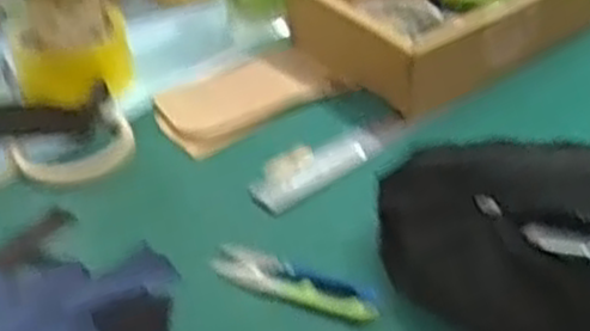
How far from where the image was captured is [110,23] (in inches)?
32.28

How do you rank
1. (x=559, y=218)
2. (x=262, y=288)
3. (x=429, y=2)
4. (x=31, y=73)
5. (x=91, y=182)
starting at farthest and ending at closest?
(x=429, y=2) → (x=31, y=73) → (x=91, y=182) → (x=262, y=288) → (x=559, y=218)

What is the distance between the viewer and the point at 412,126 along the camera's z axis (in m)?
0.76

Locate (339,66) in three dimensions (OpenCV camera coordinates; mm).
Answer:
(38, -85, 806)

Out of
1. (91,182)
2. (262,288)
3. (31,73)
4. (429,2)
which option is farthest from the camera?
(429,2)

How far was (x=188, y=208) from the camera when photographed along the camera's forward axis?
0.69m

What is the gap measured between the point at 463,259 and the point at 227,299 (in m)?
0.15

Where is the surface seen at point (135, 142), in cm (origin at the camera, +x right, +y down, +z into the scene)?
(-12.5, -1.8, 75.8)

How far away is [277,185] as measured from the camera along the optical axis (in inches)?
27.62

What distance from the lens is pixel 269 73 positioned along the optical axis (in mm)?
822

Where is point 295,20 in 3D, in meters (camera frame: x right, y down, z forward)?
(0.000, -0.130, 0.846)

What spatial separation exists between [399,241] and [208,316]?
128mm

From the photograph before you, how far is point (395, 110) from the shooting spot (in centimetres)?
77.2

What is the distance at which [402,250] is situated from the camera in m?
0.60

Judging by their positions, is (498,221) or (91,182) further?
(91,182)

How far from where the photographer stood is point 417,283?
586 mm

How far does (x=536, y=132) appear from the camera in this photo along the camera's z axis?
0.90 m

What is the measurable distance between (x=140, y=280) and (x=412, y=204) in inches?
6.90

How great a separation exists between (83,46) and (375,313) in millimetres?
353

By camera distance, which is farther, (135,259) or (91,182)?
(91,182)

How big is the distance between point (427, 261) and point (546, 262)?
7.8cm

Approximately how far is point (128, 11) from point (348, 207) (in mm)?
384

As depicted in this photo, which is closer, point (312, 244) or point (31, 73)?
point (312, 244)
